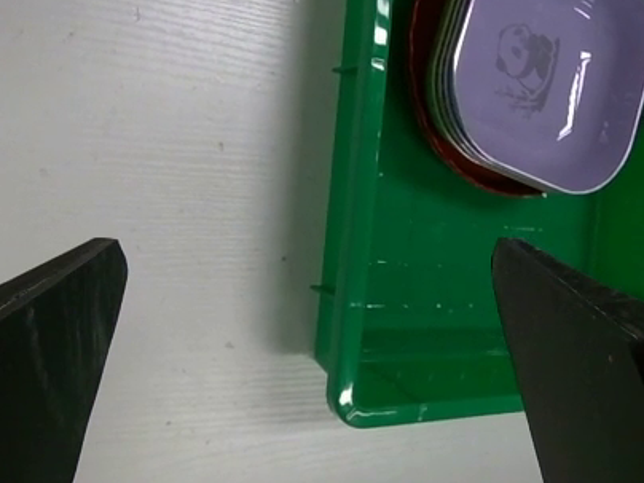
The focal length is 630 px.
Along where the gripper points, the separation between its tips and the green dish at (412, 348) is 83 mm.
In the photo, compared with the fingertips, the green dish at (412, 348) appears lower.
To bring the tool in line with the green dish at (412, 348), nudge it right.
